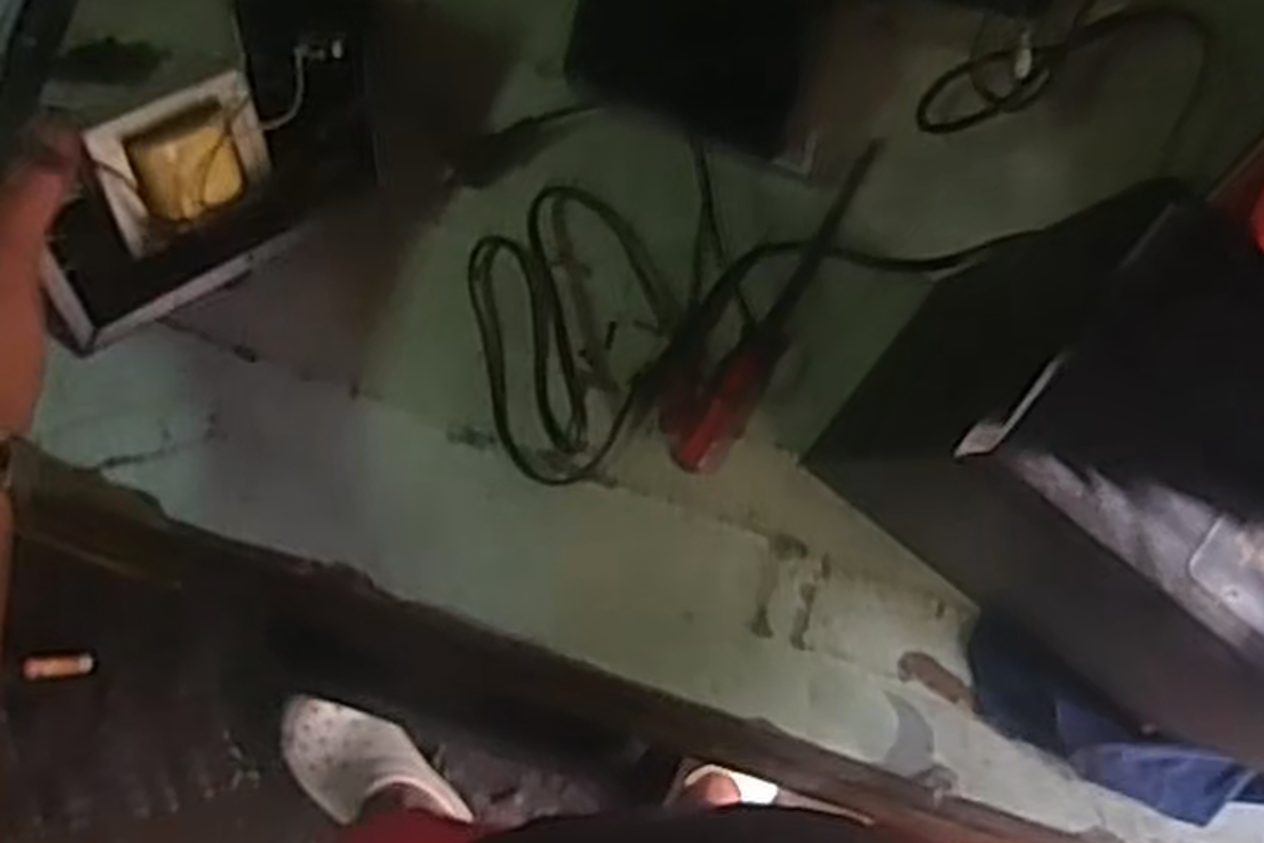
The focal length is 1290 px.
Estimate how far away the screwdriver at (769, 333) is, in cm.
66.9
